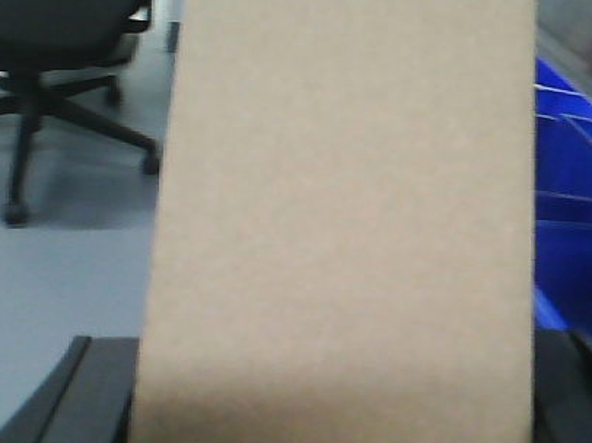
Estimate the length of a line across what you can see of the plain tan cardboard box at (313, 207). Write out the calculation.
True span ≈ 4.5 cm
Endpoints: (158, 206), (532, 210)
Apparent span = sqrt((532 - 158)^2 + (210 - 206)^2) = 374 px
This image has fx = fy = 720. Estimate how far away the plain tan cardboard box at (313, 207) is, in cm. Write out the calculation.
Distance = focal length * true span / apparent span = 720 * 4.5 / 374 = 8.7 cm
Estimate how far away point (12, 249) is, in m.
1.53
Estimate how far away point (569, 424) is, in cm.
8.4
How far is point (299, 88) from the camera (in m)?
0.09
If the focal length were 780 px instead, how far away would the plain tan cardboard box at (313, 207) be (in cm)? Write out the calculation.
Distance = focal length * true span / apparent span = 780 * 4.5 / 374 = 9.4 cm
